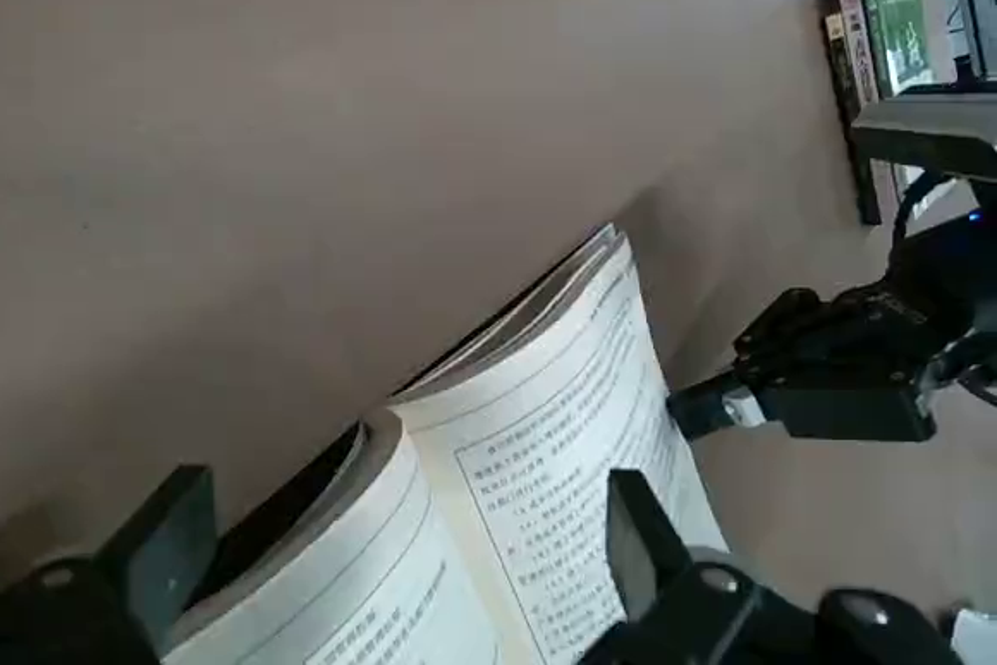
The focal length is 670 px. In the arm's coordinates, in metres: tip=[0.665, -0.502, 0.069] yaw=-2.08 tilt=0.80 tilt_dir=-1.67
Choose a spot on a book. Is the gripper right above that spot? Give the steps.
Book: pixel (452, 543)
Where the gripper would land: (275, 451)
Gap right in the image ≈ 0.056 m
Gap up in the image ≈ -0.032 m
Image right, in the arm's axes = (cos(yaw), sin(yaw)) = (cos(-2.08), sin(-2.08)) = (-0.487, -0.873)
Image up, in the arm's axes = (-sin(yaw), cos(yaw)) = (0.873, -0.487)
Move = gap right * image right + gap up * image up = 0.056 * (-0.487, -0.873) + (-0.032) * (0.873, -0.487) = (-0.055, -0.033) m
Goal = tip + move = (0.665, -0.502) + (-0.055, -0.033) = (0.610, -0.535) m
Distance to move = sqrt((-0.055)^2 + (-0.033)^2) = 0.064 m
Lined up (within 0.02 m)? 0.064 >= 0.02, so no
